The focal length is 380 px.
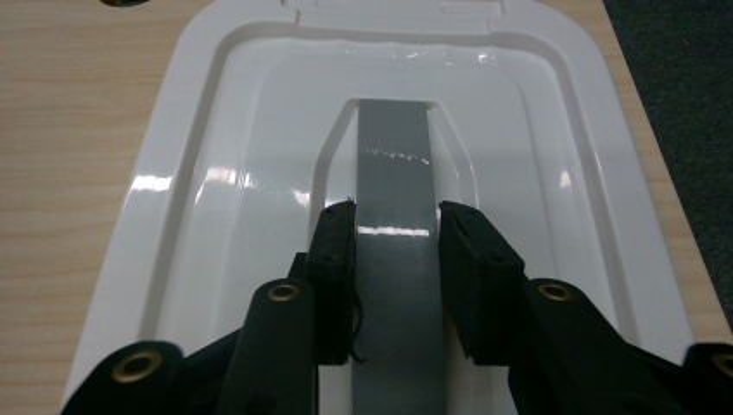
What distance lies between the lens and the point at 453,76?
0.169m

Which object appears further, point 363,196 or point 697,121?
point 697,121

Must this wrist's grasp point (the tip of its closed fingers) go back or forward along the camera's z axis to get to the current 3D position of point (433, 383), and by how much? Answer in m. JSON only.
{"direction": "back", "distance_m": 0.026}

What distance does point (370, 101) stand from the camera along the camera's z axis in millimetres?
157

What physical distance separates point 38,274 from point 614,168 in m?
0.228

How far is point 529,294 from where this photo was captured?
0.071 metres

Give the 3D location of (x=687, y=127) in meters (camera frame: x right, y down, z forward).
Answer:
(0.777, -0.194, 0.902)

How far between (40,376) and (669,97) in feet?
4.064

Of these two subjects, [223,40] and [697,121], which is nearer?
[223,40]

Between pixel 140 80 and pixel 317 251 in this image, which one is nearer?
pixel 317 251

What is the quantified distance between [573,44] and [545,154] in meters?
0.055

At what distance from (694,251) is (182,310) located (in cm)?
18.3

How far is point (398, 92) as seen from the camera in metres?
0.167

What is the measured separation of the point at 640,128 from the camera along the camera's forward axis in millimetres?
153

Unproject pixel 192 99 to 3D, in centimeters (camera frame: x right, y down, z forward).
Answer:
(-7.7, -4.8, 16.7)

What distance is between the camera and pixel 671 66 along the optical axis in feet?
3.196

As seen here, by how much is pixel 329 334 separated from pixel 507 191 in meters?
0.089

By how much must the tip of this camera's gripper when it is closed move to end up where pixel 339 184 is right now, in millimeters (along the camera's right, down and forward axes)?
(-19, -15, 33)

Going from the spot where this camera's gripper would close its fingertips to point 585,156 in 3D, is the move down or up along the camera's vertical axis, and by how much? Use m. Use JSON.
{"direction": "up", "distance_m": 0.026}

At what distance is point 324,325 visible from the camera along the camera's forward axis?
76 mm

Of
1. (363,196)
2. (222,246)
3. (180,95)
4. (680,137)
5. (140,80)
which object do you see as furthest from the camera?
(680,137)

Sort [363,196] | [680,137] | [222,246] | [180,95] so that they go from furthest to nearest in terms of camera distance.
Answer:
[680,137] > [180,95] > [222,246] > [363,196]

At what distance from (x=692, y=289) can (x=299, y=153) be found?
0.149 metres

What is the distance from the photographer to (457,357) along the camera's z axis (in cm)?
9.8

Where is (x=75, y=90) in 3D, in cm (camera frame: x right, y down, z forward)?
(-14.9, -5.9, 19.0)

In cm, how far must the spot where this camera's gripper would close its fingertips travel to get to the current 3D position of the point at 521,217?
4.9

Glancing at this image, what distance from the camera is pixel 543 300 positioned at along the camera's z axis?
69mm
